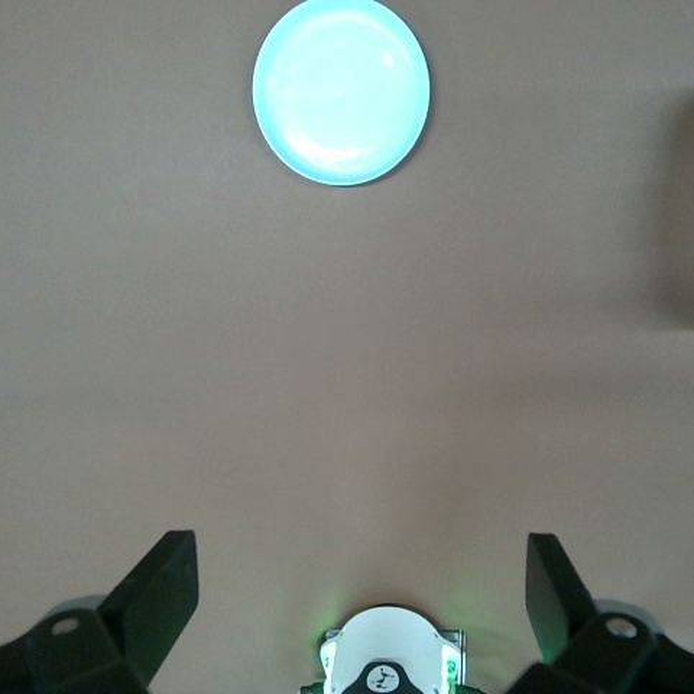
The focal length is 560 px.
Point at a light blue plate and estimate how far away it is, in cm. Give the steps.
Position in the image: (341, 78)
Opposite edges: (253, 92), (428, 92)
Size in pixels = 428 - 253 = 175 px
Physical size: about 18.3 cm
Depth = focal length * physical size / size in pixels = 560 * 18.3 / 175 = 58.6 cm
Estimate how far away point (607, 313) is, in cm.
63.7
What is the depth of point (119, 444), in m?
0.710
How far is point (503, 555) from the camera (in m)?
0.720
